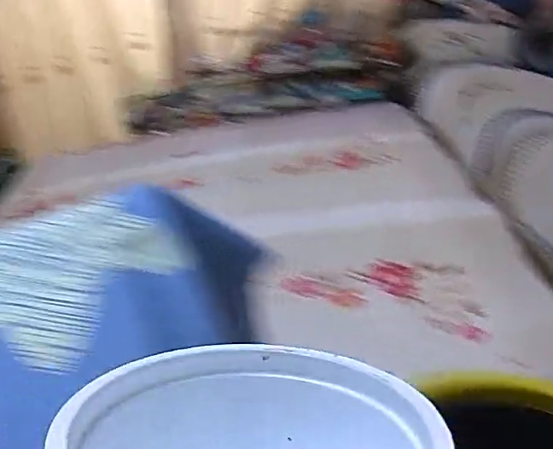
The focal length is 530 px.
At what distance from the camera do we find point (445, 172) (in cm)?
165.5

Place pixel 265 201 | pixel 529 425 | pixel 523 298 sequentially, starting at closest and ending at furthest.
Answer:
1. pixel 529 425
2. pixel 523 298
3. pixel 265 201

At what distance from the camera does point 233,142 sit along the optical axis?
2121mm

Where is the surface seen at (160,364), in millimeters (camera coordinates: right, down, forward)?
(-32, 38, 138)

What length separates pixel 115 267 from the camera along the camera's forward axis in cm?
35.3

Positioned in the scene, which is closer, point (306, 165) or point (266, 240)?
point (266, 240)

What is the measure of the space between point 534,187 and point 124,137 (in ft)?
6.651

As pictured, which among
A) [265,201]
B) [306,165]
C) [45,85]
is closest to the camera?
[265,201]

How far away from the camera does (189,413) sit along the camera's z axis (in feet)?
0.444

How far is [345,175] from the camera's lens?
171.0 centimetres

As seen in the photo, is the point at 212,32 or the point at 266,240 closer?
the point at 266,240

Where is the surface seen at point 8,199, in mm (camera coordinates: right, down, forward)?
(-1185, -166, 2146)

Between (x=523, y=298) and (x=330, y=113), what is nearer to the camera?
(x=523, y=298)

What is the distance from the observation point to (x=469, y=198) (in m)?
1.482

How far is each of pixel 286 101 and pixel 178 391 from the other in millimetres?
2315

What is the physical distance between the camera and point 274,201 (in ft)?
5.272

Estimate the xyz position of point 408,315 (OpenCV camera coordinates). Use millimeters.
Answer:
(275, 181, 1060)

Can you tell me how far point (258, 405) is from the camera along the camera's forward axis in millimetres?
141

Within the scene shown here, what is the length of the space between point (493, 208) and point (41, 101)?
2.301 meters

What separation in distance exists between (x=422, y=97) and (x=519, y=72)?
394 millimetres

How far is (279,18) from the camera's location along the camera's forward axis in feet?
8.488

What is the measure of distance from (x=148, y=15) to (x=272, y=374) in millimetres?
2735

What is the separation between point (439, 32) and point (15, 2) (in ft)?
6.703
